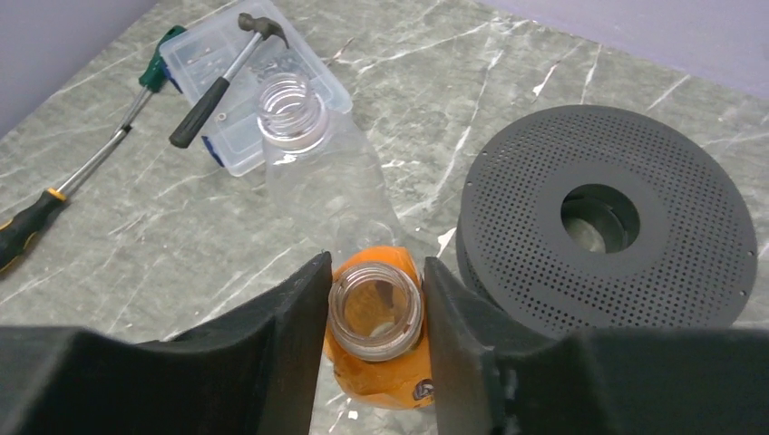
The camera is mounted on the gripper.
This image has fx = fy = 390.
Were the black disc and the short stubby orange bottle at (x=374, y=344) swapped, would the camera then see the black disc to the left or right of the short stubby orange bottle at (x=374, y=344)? left
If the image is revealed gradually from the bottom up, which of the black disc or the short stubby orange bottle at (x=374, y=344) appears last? the black disc
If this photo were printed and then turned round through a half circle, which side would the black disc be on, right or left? left
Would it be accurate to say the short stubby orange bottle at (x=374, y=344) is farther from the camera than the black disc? no
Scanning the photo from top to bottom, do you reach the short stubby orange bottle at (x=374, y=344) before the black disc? no
